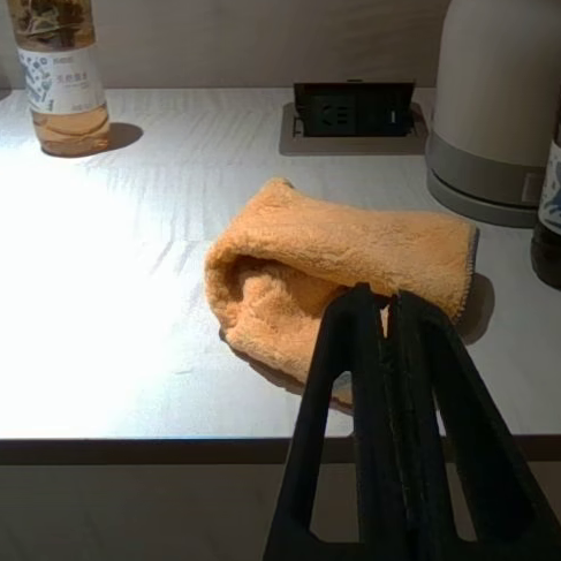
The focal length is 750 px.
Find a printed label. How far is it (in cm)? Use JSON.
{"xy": [65, 88], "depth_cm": 61.7}
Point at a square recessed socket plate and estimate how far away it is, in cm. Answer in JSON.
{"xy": [295, 145], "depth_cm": 67.3}
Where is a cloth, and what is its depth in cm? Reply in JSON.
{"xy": [305, 247], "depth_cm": 42.1}
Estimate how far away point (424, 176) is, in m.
0.62
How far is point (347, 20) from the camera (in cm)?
75.4
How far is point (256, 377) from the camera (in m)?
0.42
